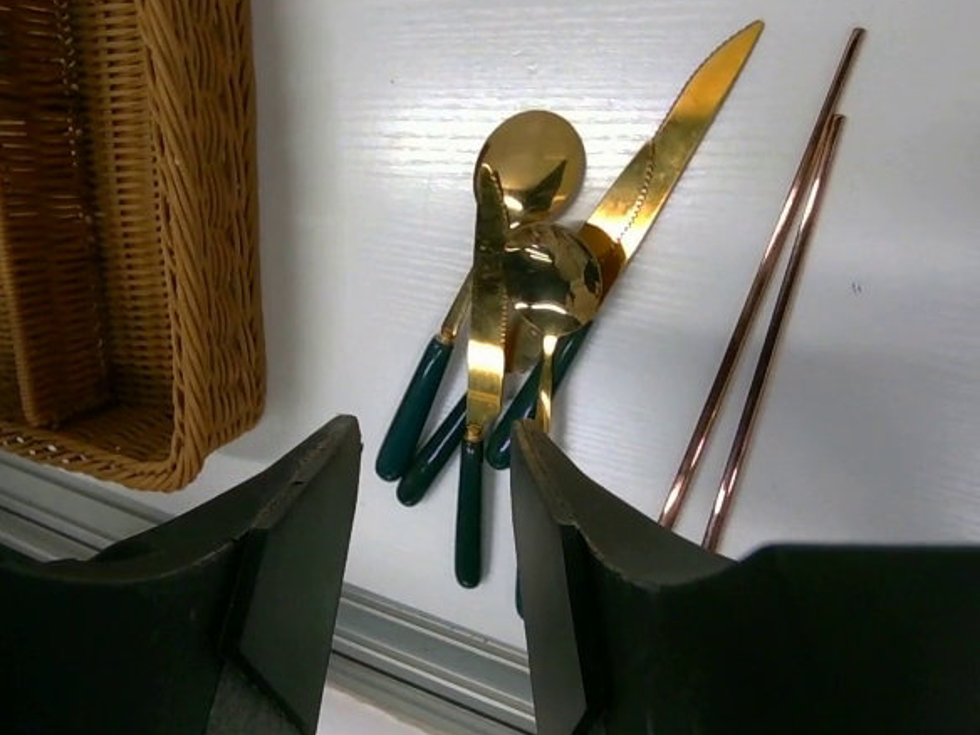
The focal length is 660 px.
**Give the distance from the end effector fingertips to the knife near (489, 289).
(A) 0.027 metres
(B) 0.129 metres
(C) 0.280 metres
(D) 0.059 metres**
(B)

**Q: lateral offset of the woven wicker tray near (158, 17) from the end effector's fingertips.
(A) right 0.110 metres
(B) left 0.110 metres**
(B)

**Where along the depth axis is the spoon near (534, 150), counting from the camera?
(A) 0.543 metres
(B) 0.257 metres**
(B)

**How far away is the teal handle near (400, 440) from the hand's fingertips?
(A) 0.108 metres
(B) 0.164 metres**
(B)

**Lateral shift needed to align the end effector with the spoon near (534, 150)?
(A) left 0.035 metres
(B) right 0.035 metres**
(B)

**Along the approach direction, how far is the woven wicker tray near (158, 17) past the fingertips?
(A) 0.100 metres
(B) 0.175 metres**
(B)

